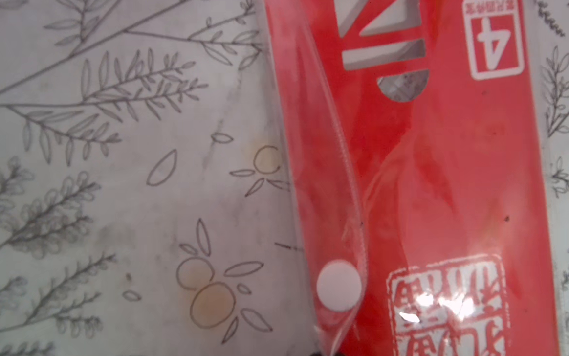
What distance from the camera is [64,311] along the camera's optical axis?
96 mm

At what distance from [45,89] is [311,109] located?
0.236 feet

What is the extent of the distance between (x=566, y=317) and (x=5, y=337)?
0.17 meters

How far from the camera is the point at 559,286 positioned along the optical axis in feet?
0.34

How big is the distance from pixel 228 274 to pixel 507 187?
8.7 centimetres

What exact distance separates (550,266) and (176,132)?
0.399 feet

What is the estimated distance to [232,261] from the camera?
9.8cm

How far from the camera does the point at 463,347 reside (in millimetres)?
89

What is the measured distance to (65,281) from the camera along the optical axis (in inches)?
3.80

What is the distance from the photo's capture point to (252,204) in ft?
0.33

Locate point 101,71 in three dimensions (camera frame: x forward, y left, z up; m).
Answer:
(0.100, 0.050, 0.028)

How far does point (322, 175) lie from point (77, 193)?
0.219 ft

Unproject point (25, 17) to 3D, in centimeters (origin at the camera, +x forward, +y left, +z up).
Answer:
(10.0, 6.8, 4.0)

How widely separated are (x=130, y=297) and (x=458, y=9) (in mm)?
121

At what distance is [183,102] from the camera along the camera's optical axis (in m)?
0.10

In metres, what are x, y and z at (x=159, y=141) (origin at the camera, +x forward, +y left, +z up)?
(0.099, 0.035, 0.010)

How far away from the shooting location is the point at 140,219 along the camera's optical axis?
9.8 centimetres

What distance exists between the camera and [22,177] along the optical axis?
0.10 m
